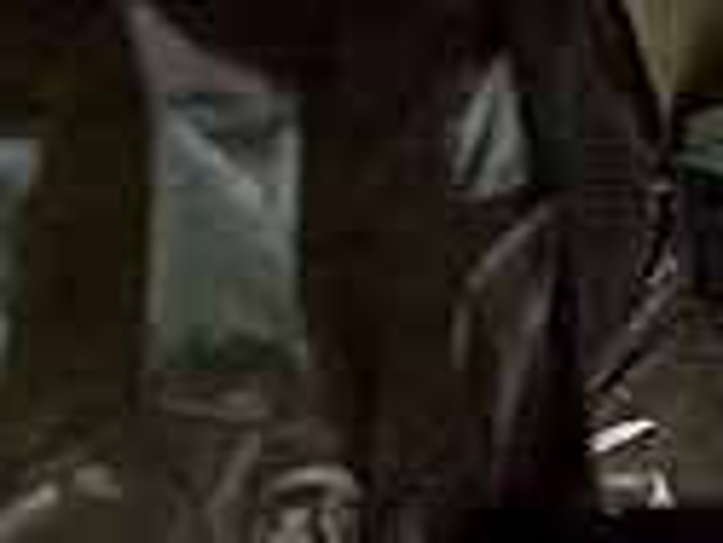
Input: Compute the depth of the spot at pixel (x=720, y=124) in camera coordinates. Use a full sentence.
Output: Looking through the camera, the spot at pixel (x=720, y=124) is about 84.4 centimeters away.
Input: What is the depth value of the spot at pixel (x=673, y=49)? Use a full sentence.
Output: The range from the camera to the spot at pixel (x=673, y=49) is 95.5 centimeters.
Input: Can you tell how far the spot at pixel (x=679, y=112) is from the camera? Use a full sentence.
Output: From where the picture was taken, the spot at pixel (x=679, y=112) is about 93.7 centimeters away.
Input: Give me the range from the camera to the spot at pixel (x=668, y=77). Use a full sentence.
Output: The spot at pixel (x=668, y=77) is at a depth of 94.1 centimeters.
